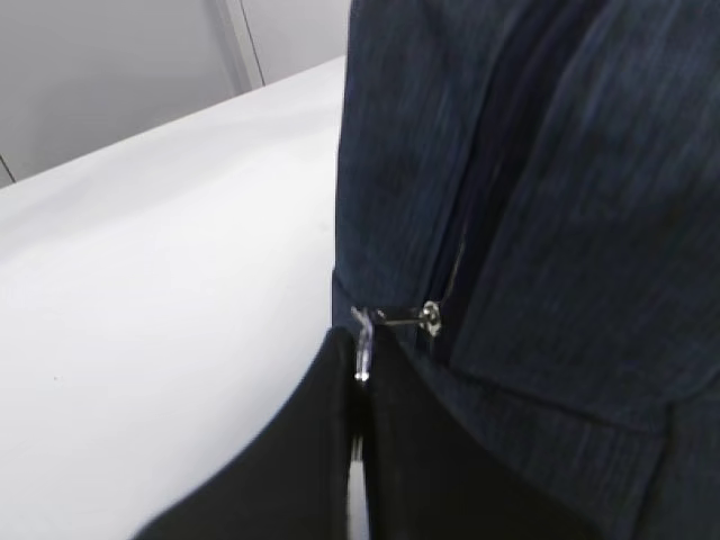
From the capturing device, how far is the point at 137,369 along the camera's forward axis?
11.91 inches

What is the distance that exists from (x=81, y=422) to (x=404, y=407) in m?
0.251

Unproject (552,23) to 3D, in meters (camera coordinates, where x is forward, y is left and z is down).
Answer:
(0.097, -0.033, -0.039)

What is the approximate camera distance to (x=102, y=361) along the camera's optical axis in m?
0.314

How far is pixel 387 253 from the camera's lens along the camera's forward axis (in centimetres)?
14.2

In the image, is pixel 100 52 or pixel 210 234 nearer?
pixel 210 234

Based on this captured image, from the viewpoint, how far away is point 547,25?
0.098m

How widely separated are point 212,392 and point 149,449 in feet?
0.124

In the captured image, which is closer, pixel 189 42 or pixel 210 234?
pixel 210 234

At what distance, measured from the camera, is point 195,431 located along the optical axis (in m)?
0.259

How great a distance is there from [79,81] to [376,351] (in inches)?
35.51

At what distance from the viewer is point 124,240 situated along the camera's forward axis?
43.2 cm

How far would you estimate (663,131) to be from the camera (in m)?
0.086

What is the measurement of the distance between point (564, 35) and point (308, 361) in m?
0.219

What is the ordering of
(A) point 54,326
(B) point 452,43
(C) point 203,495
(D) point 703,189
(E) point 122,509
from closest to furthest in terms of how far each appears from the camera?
(C) point 203,495, (D) point 703,189, (B) point 452,43, (E) point 122,509, (A) point 54,326

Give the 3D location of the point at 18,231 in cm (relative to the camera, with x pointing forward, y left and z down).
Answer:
(48.9, 30.2, -1.6)

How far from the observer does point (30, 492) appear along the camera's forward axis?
0.818ft

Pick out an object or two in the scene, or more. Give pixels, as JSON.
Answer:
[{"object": "zipper slider", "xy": [430, 317]}]
